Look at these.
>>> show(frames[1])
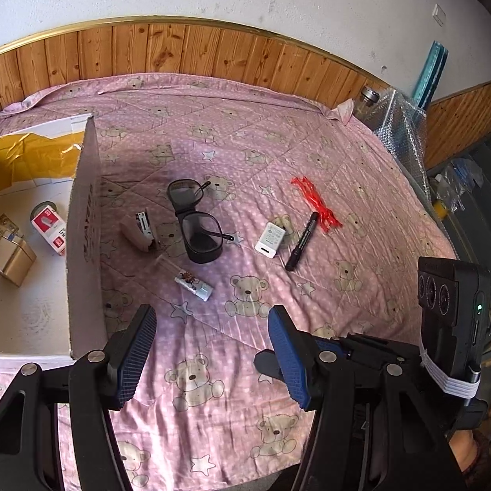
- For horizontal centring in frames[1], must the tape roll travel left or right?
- right
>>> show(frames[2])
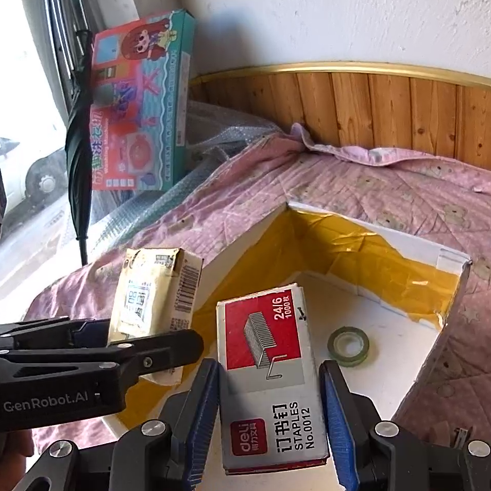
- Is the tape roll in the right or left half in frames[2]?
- right
